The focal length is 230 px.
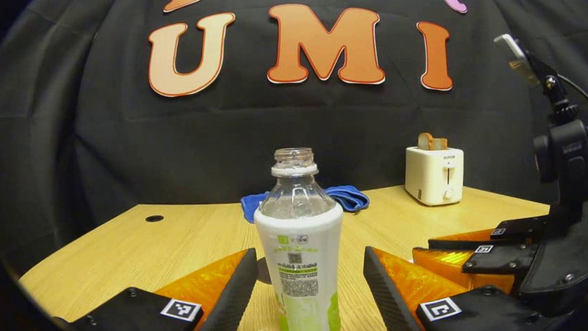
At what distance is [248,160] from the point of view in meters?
0.617

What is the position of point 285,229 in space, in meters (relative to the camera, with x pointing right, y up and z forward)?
(-0.005, -0.043, 0.130)

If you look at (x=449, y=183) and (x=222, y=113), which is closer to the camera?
(x=449, y=183)

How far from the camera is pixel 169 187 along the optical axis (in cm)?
61.6

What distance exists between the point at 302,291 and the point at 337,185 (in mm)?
547

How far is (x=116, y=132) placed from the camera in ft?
1.811

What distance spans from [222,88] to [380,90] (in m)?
0.452

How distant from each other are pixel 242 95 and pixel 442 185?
583 millimetres

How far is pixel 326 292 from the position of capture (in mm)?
149

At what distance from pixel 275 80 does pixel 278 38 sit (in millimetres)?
146

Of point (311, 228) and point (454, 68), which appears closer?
point (311, 228)

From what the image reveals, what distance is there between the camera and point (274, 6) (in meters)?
0.519

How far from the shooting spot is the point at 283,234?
13.1 centimetres

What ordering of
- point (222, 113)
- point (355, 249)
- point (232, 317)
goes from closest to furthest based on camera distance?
point (232, 317) < point (355, 249) < point (222, 113)

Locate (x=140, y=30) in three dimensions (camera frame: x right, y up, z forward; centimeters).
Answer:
(-56.2, 52.7, 51.6)

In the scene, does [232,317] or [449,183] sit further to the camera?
[449,183]

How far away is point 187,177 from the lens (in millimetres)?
613

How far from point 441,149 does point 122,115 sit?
0.956 m

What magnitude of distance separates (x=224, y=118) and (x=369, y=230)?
1.557 feet

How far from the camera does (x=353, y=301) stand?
0.220 meters

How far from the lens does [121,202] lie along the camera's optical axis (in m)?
0.604

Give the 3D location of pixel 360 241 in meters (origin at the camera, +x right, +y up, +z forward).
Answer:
(0.115, -0.155, 0.370)

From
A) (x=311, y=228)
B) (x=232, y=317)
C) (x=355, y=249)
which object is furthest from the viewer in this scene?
(x=355, y=249)
